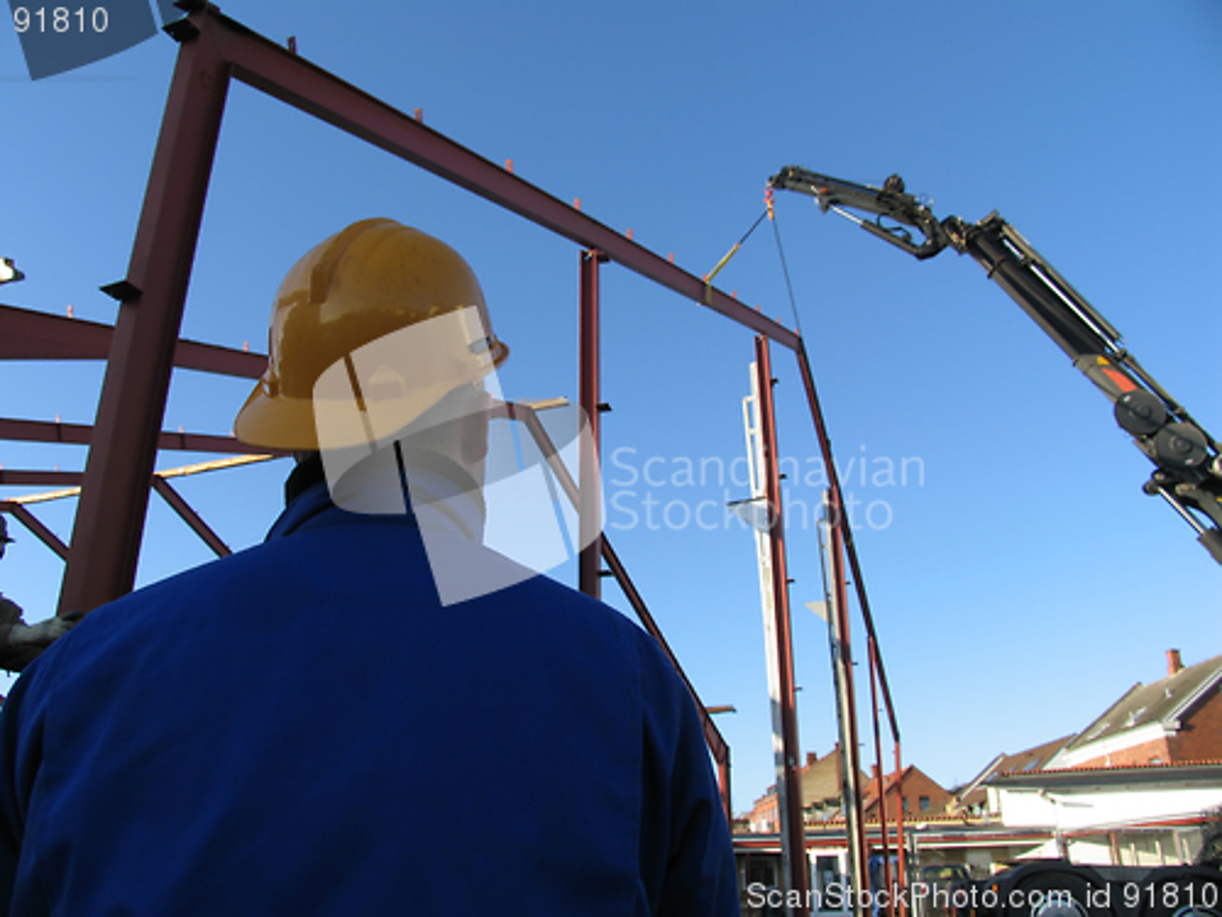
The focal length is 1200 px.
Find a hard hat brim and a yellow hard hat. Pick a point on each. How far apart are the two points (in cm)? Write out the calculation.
Hard hat brim: pixel (304, 421), depth ≈ 113.6 cm
Yellow hard hat: pixel (362, 316), depth ≈ 115.3 cm
Difference in the image plane ≈ 11.4 cm
Depth difference = 115.3 - 113.6 = 1.7 cm
Total distance = √(difference in the image plane² + depth difference²) = √(11.4² + 1.7²) = 11.5 cm
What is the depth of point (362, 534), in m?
0.967
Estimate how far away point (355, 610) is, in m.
0.912
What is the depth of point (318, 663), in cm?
89.4
